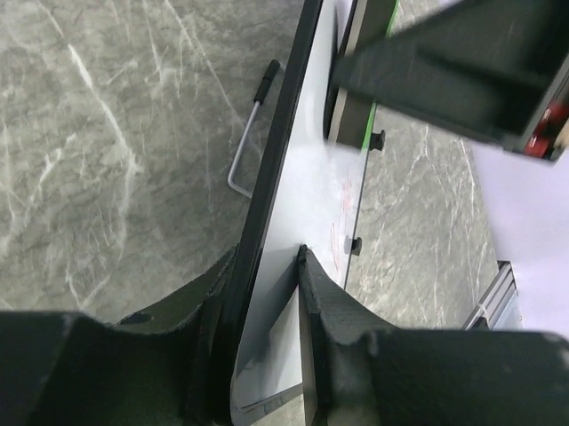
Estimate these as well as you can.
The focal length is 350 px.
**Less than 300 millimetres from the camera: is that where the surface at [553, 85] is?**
yep

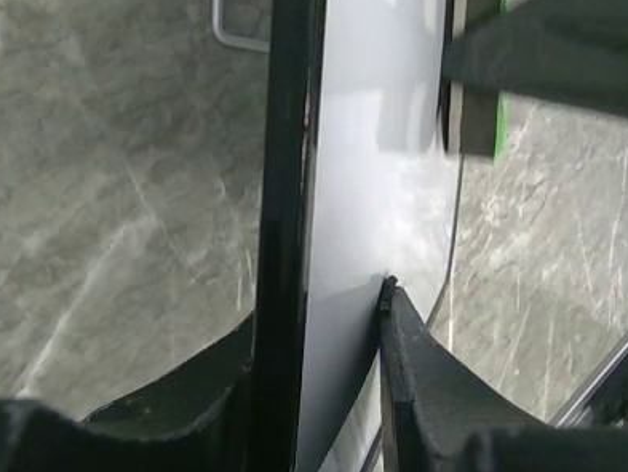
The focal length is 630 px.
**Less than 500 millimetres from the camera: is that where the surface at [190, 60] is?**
yep

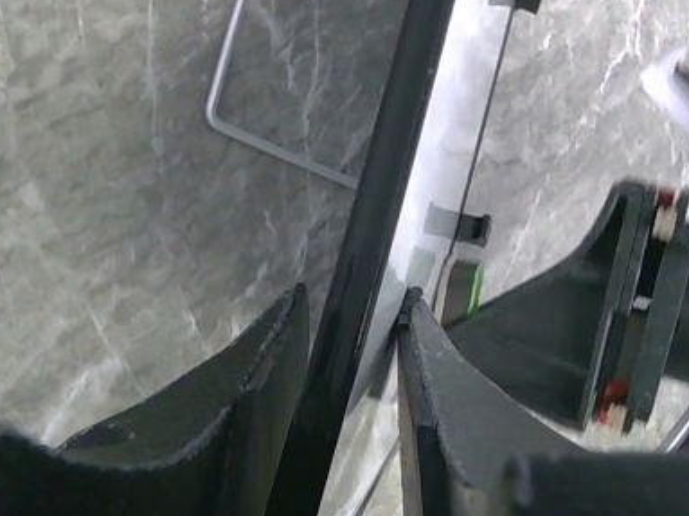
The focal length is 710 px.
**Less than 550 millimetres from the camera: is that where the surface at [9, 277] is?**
yep

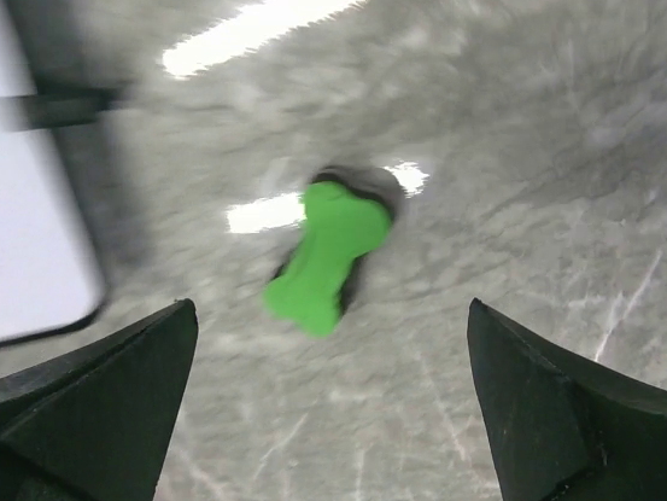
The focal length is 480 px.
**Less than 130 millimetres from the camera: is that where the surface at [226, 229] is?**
nope

